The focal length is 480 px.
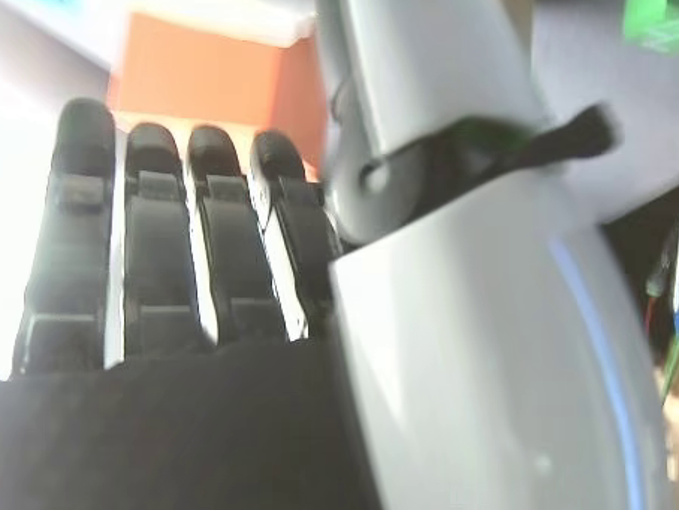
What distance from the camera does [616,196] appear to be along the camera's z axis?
620mm

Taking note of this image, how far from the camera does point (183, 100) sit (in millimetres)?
246

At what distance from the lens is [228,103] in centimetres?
24.5

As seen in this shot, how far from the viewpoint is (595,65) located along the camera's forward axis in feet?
1.067

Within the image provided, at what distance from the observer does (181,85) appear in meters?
0.246

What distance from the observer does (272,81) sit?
24.4 cm

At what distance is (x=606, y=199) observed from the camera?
0.643 metres
